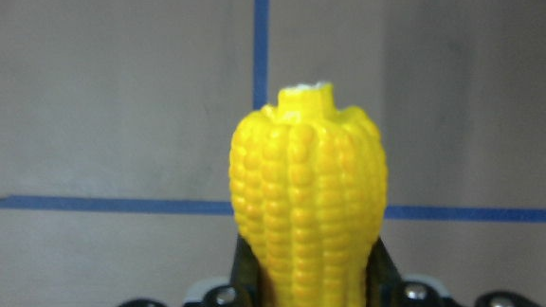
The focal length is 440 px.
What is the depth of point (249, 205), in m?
0.126
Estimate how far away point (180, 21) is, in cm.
28.7
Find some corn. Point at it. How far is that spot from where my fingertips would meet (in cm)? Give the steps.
Where the fingertips would meet: pixel (307, 255), depth ≈ 16.0 cm
Corn: pixel (307, 171), depth ≈ 11.9 cm
Ahead = object depth - fingertip depth = 11.9 - 16.0 = -4.1 cm
Right of the fingertips ≈ -0.3 cm
Down from the fingertips ≈ -3.8 cm
Distance = √(ahead² + right² + down²) = √((-4.1)² + (-0.3)² + (-3.8)²) = 5.6 cm
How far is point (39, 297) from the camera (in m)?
0.308
